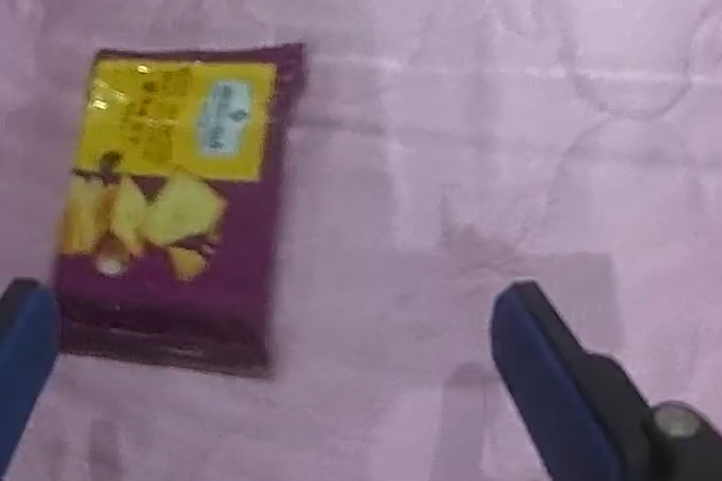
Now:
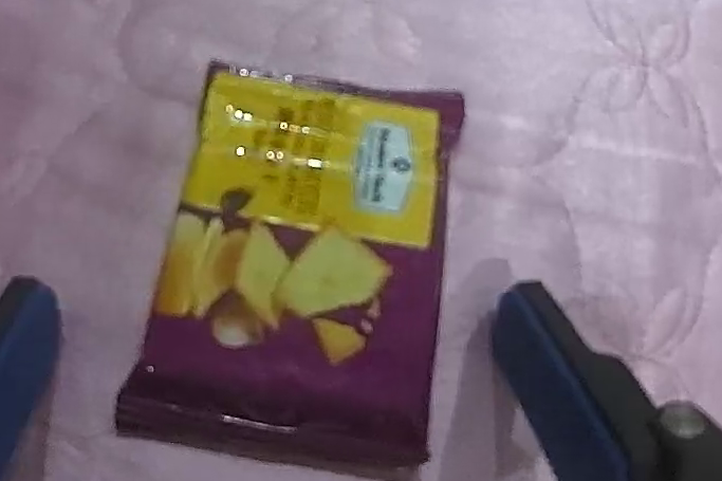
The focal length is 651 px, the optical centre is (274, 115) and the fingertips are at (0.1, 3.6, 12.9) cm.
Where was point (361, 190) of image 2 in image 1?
[202, 140]
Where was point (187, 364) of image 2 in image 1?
[80, 289]
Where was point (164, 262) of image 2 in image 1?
[63, 215]
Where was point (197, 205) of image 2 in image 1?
[81, 168]
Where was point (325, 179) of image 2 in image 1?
[175, 134]
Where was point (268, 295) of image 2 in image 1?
[134, 232]
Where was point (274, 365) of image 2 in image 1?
[139, 285]
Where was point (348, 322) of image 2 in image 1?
[193, 248]
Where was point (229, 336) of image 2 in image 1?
[108, 266]
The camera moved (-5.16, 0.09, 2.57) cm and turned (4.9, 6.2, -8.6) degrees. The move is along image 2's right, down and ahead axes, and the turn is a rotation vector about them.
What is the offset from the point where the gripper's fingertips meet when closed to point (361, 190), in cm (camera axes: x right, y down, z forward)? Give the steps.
Same point in image 1: (202, 140)
Lens distortion: small
With the camera's turn undone = (202, 140) rotated by (-4.9, -6.2, 8.6) degrees = (122, 180)
Parallax in x = 122 - 361 = -239 px
Pixels from centre = 122 - 274 = -152 px
Depth = (focal length * move right - pixels from centre * move ahead) / parallax = (651 * (-5.16) - (-152) * 2.57) / (-239) = (-3359.16 - (-390.64)) / (-239) = -2968.52 / (-239) = 12.4 cm
Right of the camera = (x - centre x) * depth / focal length = (361 - 274) * 12.4 / 651 = 1.7 cm
Down from the camera = (y - centre y) * depth / focal length = (190 - 115) * 12.4 / 651 = 1.4 cm
From the fingertips = (right, down, depth) - fingertips = (1.7, 1.4, 12.4) - (0.1, 3.6, 12.9) = (1.6, -2.2, -0.5) cm
Between the fingers? no
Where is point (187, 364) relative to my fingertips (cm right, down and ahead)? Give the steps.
Same point in image 1: (80, 289)
Lens distortion: noticeable, but triangulation still works here
With the camera's turn undone = (80, 289) rotated by (-4.9, -6.2, 8.6) degrees = (-36, 320)
Parallax in x = -36 - 187 = -223 px
Pixels from centre = -36 - 274 = -310 px
Depth = (focal length * move right - pixels from centre * move ahead) / parallax = (651 * (-5.16) - (-310) * 2.57) / (-223) = (-3359.16 - (-796.7)) / (-223) = -2562.46 / (-223) = 11.5 cm
Right of the camera: about -1.6 cm
Down from the camera: about 4.7 cm
From the fingertips = (right, down, depth) - fingertips = (-1.6, 4.7, 11.5) - (0.1, 3.6, 12.9) = (-1.7, 1.1, -1.4) cm
Between the fingers? yes
